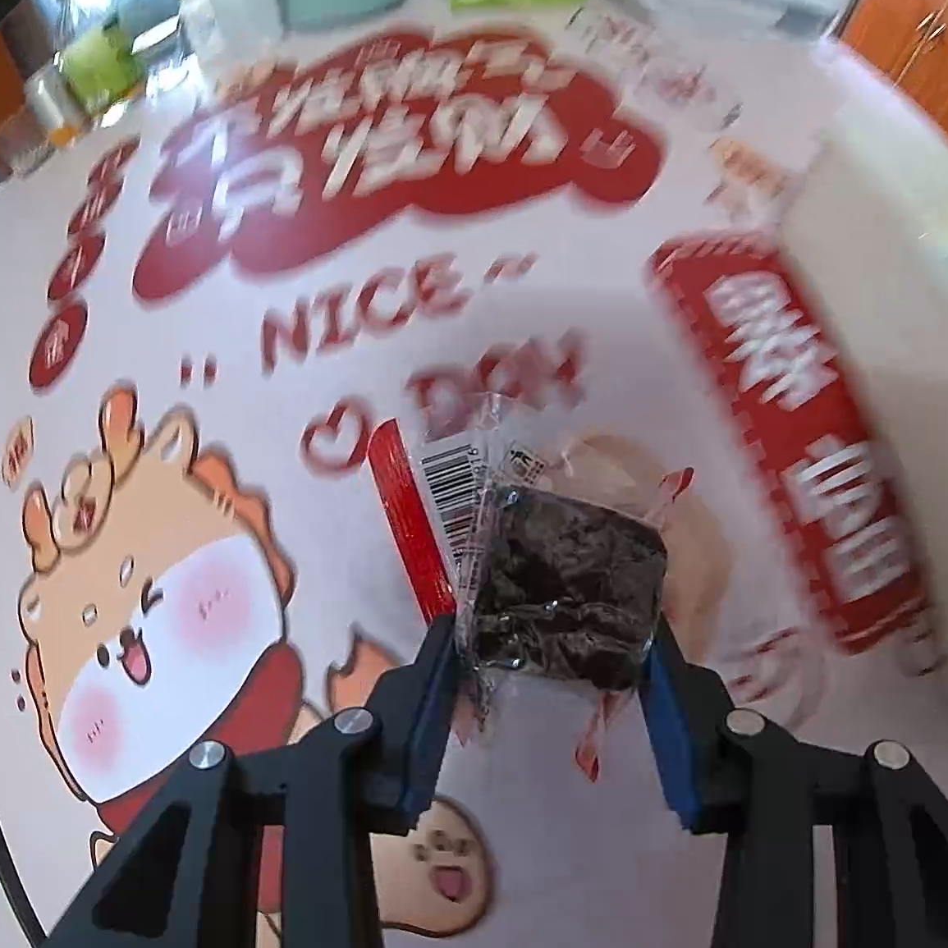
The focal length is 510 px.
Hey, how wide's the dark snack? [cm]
I'd say 3.7 cm.

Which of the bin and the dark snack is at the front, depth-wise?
I'd say the dark snack.

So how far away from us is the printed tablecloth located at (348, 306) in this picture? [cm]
18.5 cm or so.

